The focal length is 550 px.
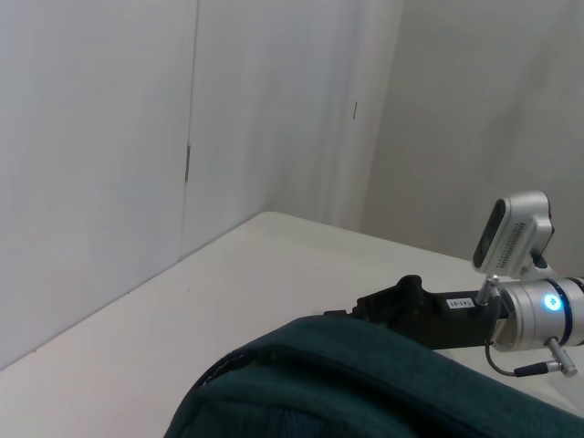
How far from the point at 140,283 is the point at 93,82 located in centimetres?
23.7

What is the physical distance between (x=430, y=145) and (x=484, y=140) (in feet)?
0.437

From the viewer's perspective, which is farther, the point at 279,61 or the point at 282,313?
the point at 279,61

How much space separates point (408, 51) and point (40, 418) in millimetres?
1257

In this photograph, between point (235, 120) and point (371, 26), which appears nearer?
point (235, 120)

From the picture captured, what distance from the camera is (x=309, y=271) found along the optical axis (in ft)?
2.391

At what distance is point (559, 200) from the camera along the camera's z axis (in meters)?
1.348

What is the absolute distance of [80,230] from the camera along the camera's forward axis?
1.582ft

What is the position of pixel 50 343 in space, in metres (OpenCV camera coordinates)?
(-0.205, 0.107, 0.490)

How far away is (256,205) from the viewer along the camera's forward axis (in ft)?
2.745

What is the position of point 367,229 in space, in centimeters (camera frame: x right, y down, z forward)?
(23.1, 2.3, 157.9)

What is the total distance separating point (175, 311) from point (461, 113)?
1.050 m

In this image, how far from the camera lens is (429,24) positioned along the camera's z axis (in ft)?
4.513

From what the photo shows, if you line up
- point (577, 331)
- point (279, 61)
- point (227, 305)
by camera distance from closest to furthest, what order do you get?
point (577, 331)
point (227, 305)
point (279, 61)

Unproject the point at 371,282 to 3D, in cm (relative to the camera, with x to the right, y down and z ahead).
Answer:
(11.3, 8.0, 72.9)

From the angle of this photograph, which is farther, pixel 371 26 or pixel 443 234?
pixel 443 234

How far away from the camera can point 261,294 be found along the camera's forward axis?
25.34 inches

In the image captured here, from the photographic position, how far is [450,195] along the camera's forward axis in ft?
4.771

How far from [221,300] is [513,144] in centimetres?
100.9

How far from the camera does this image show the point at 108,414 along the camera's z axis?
41.9 centimetres

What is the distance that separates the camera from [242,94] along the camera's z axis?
68.8 centimetres

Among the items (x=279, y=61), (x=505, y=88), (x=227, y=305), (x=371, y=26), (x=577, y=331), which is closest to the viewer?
(x=577, y=331)

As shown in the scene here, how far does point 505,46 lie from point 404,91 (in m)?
0.253
